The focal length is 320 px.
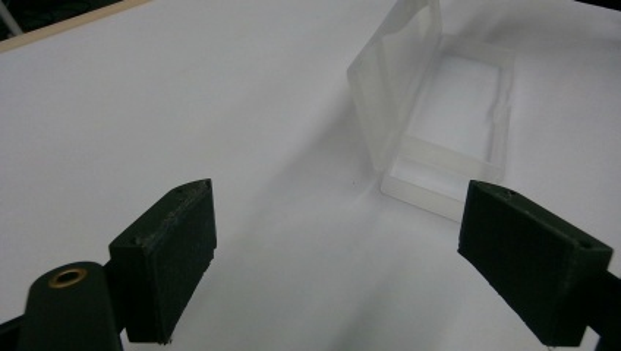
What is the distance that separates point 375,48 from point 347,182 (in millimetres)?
89

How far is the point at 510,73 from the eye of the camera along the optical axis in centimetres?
32.0

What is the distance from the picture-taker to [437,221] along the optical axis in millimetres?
207

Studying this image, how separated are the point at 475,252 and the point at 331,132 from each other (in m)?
0.178

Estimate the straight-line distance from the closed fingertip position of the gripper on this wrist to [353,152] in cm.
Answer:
13.5

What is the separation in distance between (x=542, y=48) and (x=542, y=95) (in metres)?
0.097

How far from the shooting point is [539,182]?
0.231m

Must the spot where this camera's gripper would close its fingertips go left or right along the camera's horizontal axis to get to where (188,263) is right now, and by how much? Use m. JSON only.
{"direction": "left", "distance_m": 0.040}

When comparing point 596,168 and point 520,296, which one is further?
point 596,168

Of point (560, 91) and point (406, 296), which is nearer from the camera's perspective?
point (406, 296)

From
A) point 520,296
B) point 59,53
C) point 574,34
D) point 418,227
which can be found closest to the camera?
point 520,296

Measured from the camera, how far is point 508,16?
0.403 m

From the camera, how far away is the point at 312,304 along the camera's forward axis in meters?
0.172

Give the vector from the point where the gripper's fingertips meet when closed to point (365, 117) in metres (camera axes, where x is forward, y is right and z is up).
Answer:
(0.070, 0.022, 0.041)

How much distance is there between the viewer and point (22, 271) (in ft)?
0.592

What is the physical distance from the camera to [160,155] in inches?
9.37

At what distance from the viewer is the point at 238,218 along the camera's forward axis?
20.5cm

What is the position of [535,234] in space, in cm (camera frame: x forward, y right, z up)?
(7.4, 5.3, -1.4)

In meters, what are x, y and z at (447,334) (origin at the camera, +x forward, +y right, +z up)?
(0.164, 0.071, -0.083)

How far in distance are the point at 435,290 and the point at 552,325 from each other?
113 millimetres

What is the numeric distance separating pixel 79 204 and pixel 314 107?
188 millimetres

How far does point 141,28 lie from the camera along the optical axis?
14.06 inches

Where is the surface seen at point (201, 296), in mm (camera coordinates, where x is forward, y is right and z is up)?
(174, -60, -66)

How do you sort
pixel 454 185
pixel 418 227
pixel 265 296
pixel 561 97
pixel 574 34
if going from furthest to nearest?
pixel 574 34 → pixel 561 97 → pixel 454 185 → pixel 418 227 → pixel 265 296

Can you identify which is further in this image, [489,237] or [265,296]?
[265,296]

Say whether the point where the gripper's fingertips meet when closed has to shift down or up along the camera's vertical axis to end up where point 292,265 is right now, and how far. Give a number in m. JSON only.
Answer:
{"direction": "down", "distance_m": 0.045}

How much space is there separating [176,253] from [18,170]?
0.235 meters
